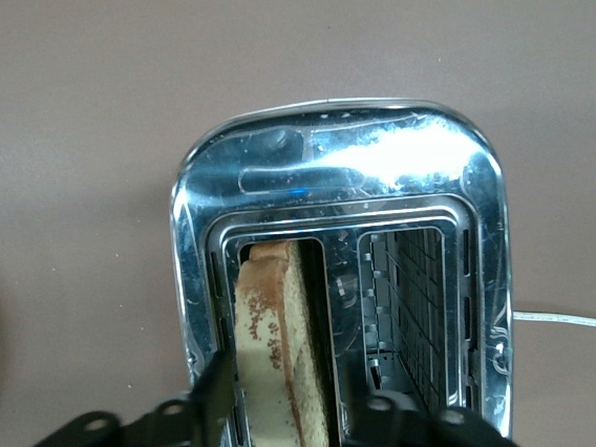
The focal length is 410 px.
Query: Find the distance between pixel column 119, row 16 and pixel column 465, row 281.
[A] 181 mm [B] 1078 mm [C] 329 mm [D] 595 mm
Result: [C] 329 mm
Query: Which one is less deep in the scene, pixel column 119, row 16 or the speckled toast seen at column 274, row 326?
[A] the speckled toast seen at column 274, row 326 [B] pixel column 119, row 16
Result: [A] the speckled toast seen at column 274, row 326
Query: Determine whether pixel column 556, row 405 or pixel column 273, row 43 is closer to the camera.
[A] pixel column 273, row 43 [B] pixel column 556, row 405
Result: [A] pixel column 273, row 43
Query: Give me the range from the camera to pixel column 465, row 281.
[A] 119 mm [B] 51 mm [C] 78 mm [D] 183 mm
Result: [D] 183 mm
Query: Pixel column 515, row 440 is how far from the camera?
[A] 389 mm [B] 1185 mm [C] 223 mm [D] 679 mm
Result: [A] 389 mm
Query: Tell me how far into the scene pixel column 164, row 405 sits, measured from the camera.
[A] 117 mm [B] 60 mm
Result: [A] 117 mm
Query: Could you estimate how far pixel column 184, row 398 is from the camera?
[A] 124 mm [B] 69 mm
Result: [A] 124 mm
